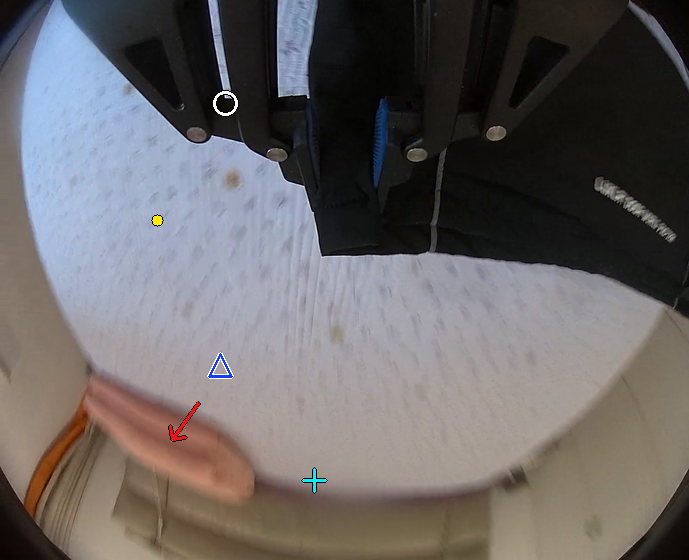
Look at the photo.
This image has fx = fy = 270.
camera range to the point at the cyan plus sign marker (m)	0.951
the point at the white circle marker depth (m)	0.061
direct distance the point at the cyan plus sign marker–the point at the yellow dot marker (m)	1.209
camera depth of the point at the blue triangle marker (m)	0.506
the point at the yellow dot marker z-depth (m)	0.333
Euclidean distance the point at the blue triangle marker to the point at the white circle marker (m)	0.558
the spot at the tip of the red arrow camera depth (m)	0.659
